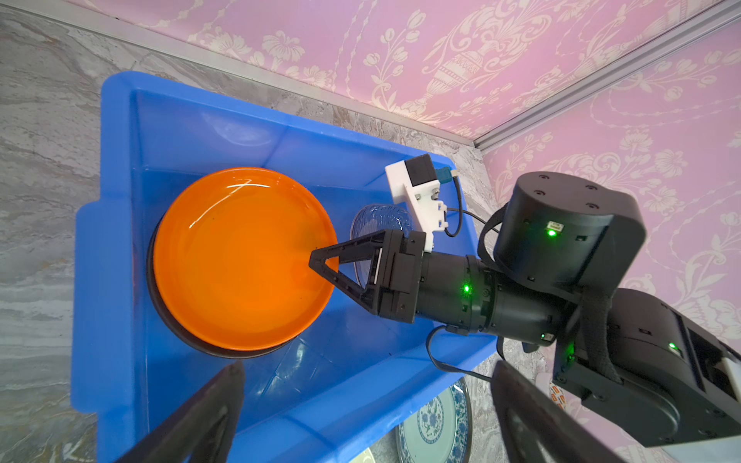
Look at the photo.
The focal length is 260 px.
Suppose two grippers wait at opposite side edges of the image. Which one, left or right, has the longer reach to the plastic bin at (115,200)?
right
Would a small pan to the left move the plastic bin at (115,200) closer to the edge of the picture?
no
